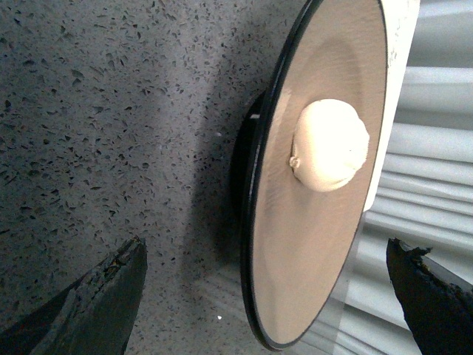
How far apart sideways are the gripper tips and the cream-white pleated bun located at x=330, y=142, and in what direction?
44 millimeters to the right.

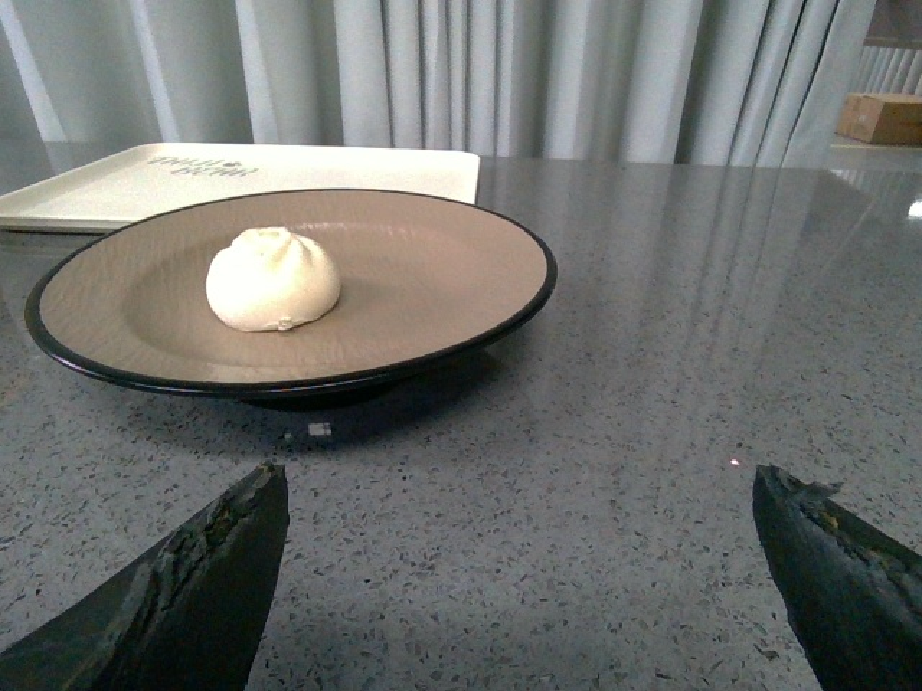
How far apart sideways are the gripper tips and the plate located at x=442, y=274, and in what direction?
19 millimeters to the left.

